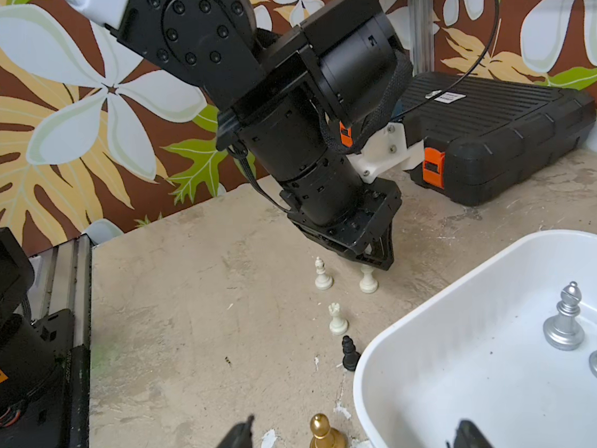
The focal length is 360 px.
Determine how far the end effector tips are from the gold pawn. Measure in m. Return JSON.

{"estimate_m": 0.179}

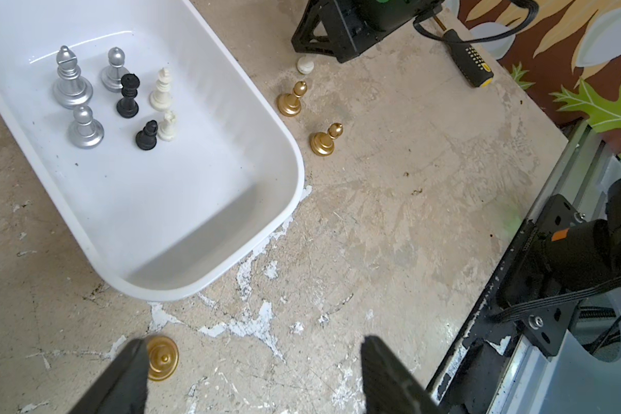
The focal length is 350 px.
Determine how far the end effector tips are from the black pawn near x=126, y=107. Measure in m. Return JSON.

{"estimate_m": 0.250}

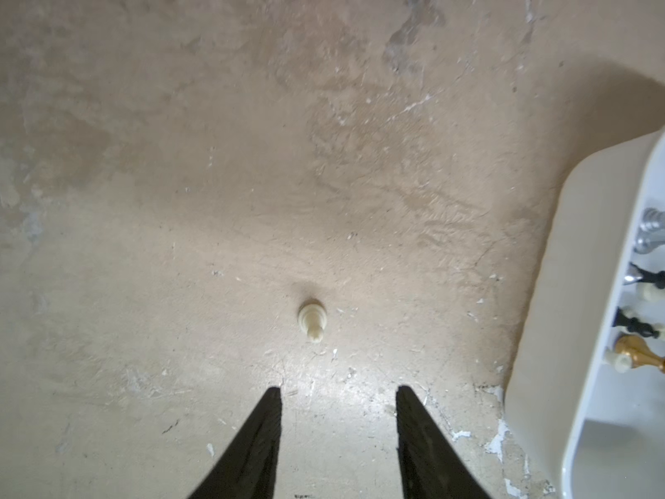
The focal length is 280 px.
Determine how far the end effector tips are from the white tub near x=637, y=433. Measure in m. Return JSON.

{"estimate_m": 0.300}

